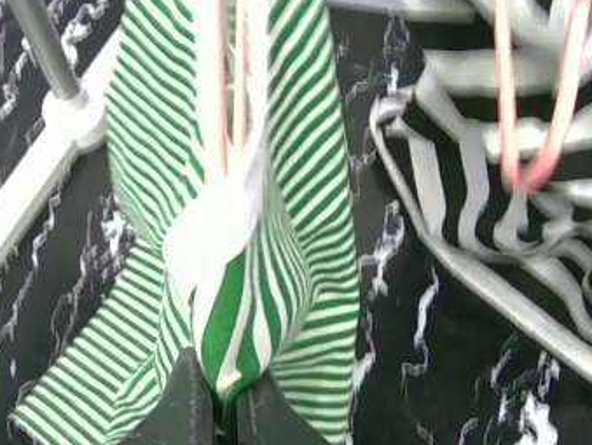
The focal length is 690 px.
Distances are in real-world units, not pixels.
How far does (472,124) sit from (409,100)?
15.6 cm

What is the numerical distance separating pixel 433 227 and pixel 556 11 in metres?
0.279

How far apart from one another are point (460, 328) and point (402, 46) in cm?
27.0

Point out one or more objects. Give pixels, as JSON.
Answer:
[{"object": "hanger", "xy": [217, 25]}]

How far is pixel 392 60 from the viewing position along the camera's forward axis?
2.069ft

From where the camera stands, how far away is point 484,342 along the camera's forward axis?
0.503m

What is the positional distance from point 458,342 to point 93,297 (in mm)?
282

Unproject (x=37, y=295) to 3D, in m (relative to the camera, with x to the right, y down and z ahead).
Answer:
(-0.209, 0.059, 0.534)

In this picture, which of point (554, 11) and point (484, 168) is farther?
point (484, 168)

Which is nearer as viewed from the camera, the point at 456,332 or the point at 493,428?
the point at 493,428

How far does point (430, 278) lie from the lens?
20.79 inches

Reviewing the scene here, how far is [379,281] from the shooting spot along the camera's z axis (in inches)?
20.81

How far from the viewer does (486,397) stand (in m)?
0.484

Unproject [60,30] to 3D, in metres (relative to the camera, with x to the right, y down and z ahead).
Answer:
(-0.232, -0.189, 0.669)

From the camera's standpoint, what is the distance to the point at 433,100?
1.703ft

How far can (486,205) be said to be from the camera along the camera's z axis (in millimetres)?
480

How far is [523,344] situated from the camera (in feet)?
1.643

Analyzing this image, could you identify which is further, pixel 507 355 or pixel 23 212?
pixel 23 212
